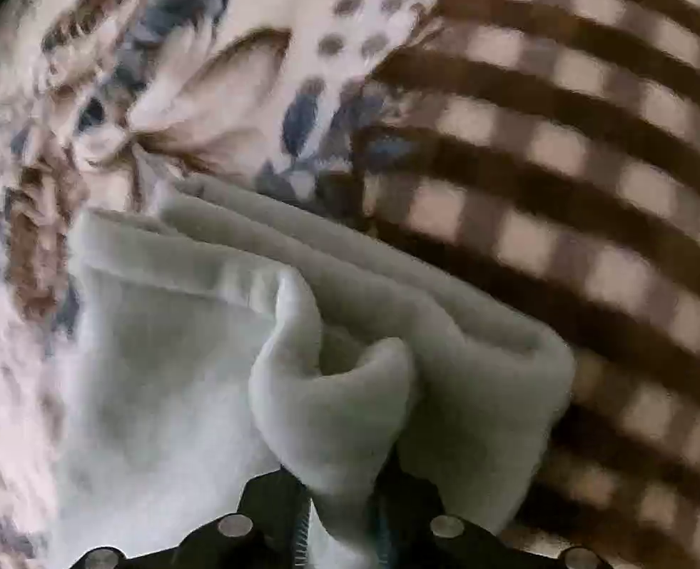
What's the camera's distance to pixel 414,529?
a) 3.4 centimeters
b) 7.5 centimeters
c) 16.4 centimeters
b) 7.5 centimeters
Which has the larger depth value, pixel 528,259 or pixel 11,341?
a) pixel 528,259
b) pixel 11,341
b) pixel 11,341
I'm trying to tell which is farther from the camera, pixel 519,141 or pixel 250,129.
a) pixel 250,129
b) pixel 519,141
a) pixel 250,129
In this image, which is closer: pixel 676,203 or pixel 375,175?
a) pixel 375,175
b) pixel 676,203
b) pixel 676,203
